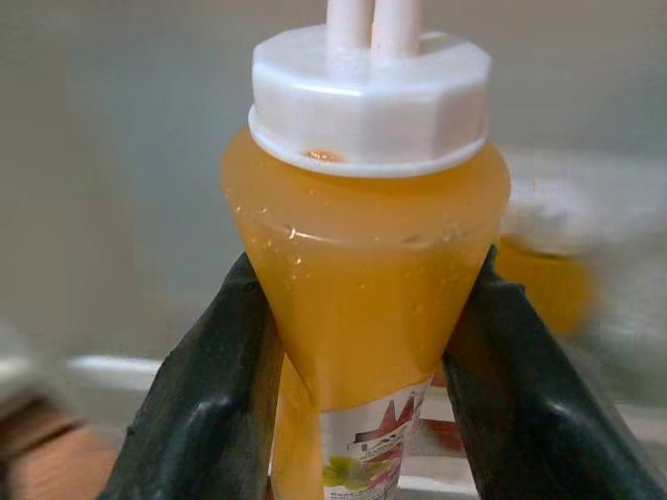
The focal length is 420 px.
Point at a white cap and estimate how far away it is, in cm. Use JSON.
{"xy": [355, 101], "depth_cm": 5.3}
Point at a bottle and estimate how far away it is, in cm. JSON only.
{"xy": [367, 182], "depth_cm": 5.9}
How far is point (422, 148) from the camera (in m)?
0.06
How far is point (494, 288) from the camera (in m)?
0.07
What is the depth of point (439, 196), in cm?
6.0
